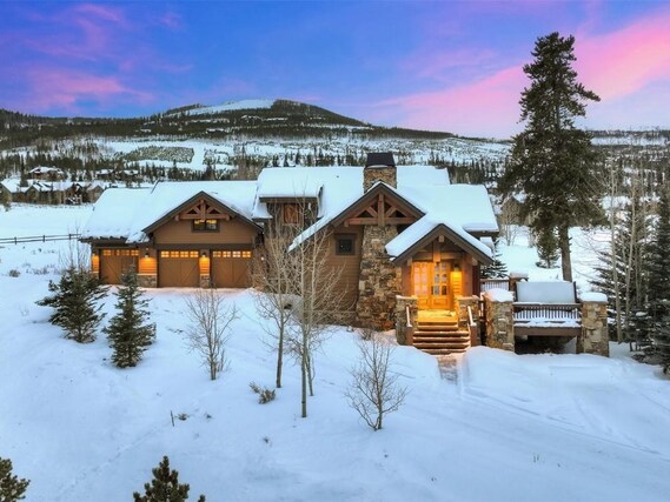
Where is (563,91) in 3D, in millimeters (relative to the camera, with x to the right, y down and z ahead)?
(11430, -8024, 24078)

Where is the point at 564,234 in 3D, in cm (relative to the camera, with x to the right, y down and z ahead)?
(1128, -81, 2364)

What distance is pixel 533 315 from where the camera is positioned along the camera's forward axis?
18.6 m

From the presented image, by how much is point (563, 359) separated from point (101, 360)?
52.8ft

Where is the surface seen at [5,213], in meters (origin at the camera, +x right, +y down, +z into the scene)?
(-43.31, -4.94, 60.95)

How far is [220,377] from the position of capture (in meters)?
14.7

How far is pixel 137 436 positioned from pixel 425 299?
43.1 ft

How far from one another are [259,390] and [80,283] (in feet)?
27.0

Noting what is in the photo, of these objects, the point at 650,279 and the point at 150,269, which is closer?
the point at 650,279

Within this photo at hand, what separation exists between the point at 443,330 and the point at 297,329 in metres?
5.79

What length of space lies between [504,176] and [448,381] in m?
14.2

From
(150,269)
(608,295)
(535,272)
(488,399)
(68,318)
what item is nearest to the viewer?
(488,399)

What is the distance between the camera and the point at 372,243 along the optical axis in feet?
71.1

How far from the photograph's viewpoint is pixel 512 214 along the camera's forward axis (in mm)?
55529

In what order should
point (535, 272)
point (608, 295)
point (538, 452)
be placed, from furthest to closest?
point (535, 272)
point (608, 295)
point (538, 452)

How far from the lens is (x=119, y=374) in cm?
1465

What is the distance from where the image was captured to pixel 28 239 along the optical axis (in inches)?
1605

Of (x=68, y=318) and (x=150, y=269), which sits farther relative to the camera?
(x=150, y=269)

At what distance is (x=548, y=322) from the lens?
18.4 m

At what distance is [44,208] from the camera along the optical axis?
2756 inches

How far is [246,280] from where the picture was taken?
2713 cm

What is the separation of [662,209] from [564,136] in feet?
22.1
